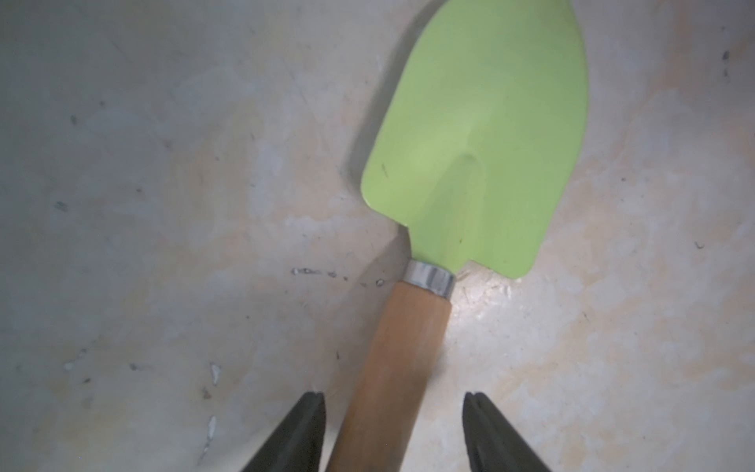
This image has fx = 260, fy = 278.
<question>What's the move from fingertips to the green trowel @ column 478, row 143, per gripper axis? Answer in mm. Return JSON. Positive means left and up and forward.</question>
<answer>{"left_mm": -32, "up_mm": 77, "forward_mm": 36}</answer>
